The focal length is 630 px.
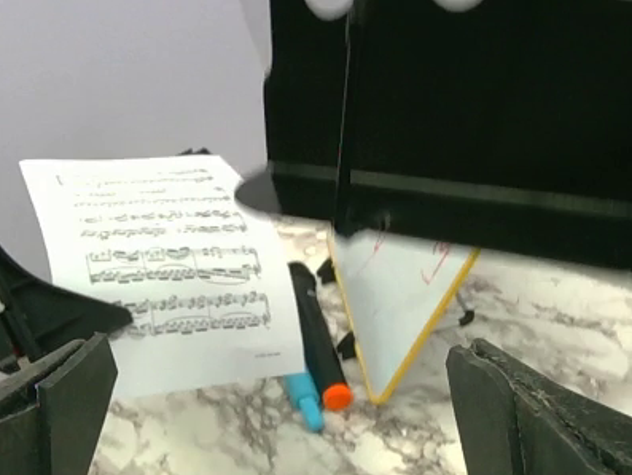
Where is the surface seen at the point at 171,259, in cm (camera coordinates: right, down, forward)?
(-12.1, 1.8, 51.9)

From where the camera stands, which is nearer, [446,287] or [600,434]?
[600,434]

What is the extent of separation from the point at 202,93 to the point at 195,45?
7.1 centimetres

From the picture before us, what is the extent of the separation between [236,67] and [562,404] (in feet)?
3.205

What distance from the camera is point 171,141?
96.1 cm

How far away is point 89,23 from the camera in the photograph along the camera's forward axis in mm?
832

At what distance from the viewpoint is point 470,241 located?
158 mm

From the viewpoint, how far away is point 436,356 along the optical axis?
72.9cm

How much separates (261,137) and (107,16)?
329 millimetres

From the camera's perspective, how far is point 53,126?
0.829 m

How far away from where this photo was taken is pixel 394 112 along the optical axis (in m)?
0.184

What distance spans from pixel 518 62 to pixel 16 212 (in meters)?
0.797

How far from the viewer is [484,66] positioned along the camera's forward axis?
0.167 metres

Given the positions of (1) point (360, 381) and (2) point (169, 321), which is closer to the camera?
(2) point (169, 321)

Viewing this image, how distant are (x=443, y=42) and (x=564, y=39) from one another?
3.2 cm

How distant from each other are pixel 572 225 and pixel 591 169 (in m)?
0.015

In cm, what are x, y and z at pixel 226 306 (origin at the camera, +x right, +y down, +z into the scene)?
(-7.6, 5.9, 52.9)

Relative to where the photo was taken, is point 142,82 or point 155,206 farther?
point 142,82

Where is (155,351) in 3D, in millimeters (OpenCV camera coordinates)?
(-130, 92, 496)

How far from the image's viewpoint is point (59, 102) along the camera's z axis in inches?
32.61

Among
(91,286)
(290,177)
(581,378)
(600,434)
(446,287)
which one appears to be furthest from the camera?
(581,378)

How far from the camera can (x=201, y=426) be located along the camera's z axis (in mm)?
732

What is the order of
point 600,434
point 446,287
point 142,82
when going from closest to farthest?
point 600,434 < point 446,287 < point 142,82
